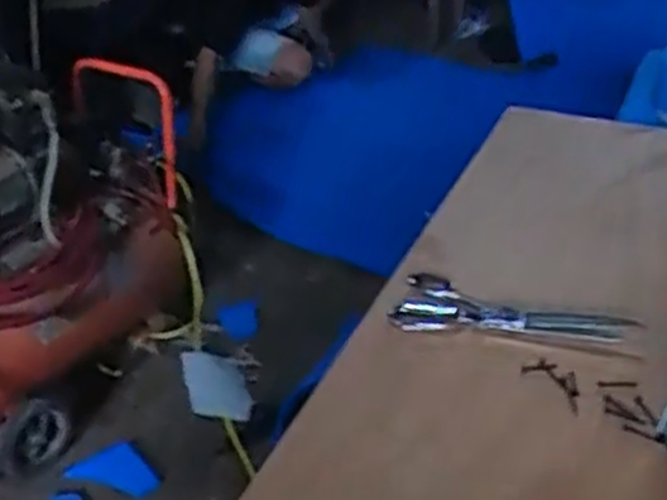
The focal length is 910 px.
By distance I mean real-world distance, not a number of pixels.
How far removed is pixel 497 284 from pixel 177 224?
99.6cm

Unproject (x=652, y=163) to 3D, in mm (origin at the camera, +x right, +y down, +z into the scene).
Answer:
(435, -118, 1224)

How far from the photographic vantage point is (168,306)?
1934mm

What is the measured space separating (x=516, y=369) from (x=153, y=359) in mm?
1188

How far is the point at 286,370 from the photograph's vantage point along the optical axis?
2009mm

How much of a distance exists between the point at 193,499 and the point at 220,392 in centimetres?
25.2

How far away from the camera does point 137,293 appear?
194.0cm

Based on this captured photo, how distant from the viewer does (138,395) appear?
1.786 meters

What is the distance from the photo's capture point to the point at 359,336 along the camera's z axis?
909 mm

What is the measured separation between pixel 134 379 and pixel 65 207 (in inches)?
14.95

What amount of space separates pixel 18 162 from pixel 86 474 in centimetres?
54.9

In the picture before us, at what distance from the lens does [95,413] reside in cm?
175.8

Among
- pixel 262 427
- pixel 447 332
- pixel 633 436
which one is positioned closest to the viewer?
pixel 633 436

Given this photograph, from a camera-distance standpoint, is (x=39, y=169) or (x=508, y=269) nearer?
(x=508, y=269)

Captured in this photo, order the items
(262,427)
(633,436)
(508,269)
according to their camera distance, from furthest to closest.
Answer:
1. (262,427)
2. (508,269)
3. (633,436)

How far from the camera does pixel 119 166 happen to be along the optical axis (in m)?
1.849

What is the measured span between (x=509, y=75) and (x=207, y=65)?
0.892 metres

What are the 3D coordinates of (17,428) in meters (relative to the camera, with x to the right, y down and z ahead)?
(-0.526, 0.298, 1.553)

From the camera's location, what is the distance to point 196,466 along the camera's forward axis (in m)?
1.621

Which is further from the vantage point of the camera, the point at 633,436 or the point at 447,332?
the point at 447,332

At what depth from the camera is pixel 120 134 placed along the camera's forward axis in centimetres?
248.3

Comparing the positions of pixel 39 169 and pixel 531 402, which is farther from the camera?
pixel 39 169

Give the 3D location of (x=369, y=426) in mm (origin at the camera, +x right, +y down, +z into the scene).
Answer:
(32, 158, 816)
